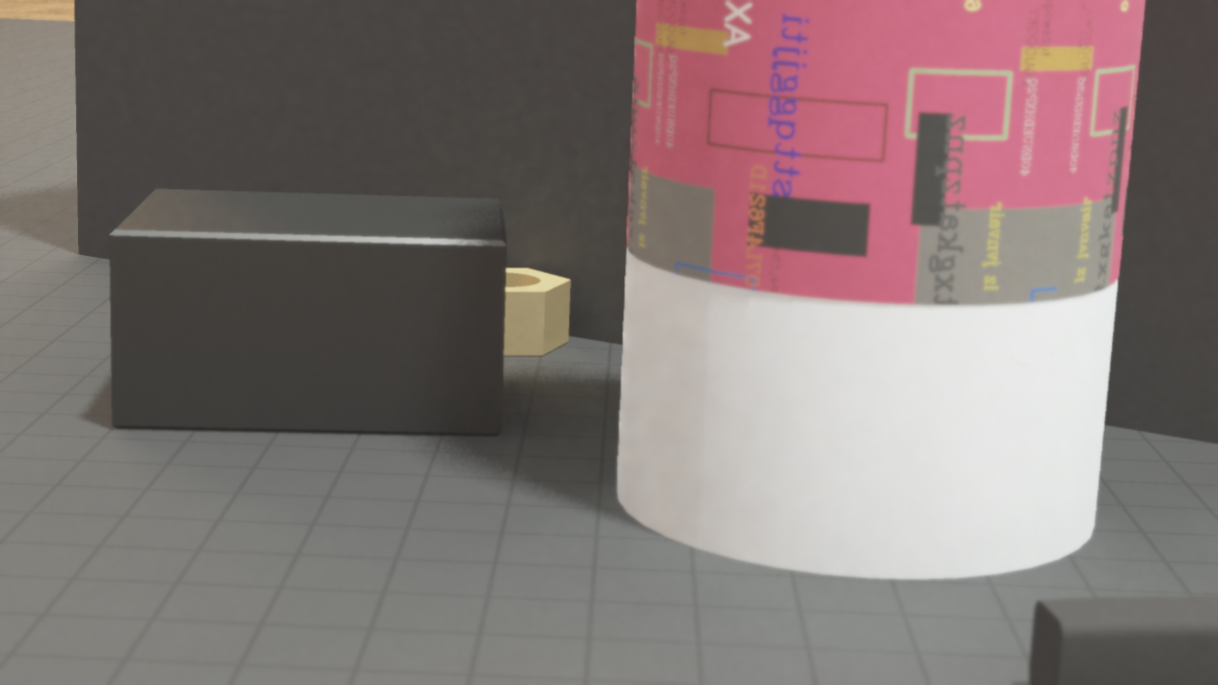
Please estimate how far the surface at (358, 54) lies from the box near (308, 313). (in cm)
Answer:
Approximately 12.1 cm
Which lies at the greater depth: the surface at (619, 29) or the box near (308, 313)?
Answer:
The surface at (619, 29)
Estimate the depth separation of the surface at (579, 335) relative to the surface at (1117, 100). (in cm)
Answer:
Approximately 14.6 cm
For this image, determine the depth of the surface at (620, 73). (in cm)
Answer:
Approximately 42.4 cm
